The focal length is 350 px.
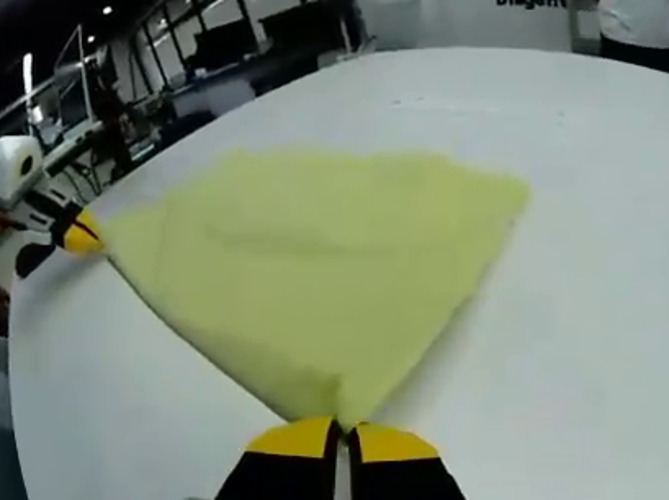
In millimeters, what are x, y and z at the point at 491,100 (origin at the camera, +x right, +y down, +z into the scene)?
(213, -206, 406)

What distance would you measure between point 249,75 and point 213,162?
1869mm

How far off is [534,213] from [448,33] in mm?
2567

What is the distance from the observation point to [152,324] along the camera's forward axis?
0.703ft

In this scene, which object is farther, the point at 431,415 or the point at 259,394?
the point at 259,394

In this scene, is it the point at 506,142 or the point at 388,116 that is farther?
the point at 388,116

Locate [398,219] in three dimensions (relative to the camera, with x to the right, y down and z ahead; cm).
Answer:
(4.1, -2.0, 22.0)

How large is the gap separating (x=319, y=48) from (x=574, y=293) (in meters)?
2.646

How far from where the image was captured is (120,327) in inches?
8.75

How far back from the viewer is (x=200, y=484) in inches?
4.69

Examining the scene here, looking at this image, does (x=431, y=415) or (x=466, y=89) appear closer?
(x=431, y=415)

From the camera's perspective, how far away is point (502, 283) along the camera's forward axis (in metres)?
0.168

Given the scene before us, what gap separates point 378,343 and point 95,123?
29.55 inches

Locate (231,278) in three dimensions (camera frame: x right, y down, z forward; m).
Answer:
(-0.066, 0.018, 0.216)

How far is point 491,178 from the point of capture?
0.770 ft

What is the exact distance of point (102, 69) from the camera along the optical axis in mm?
2193

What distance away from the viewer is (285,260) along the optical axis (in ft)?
0.710

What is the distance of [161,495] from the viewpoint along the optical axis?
115 mm

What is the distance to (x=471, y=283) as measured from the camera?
0.548ft

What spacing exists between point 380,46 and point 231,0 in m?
2.778

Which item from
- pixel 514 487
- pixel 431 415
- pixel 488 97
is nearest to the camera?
pixel 514 487

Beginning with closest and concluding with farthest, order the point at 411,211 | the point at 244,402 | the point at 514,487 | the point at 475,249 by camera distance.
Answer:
the point at 514,487, the point at 244,402, the point at 475,249, the point at 411,211

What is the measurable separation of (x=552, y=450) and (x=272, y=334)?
0.461 feet
